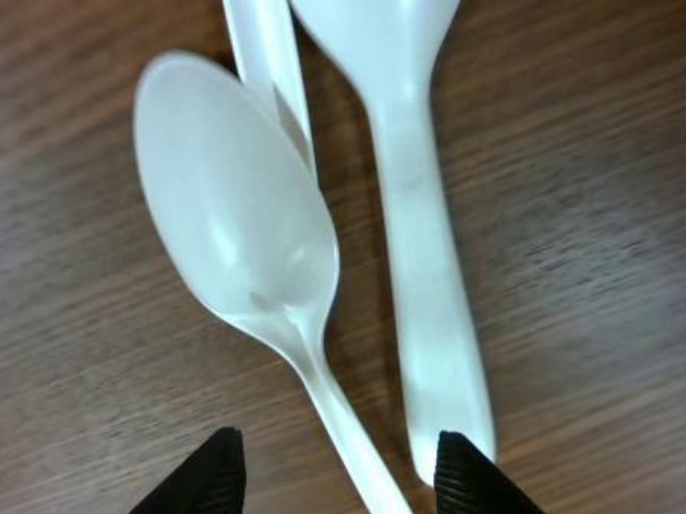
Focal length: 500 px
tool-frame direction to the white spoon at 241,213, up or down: up
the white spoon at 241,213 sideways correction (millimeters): left 20
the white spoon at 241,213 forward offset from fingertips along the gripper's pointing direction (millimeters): 26
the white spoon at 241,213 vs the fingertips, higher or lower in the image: higher
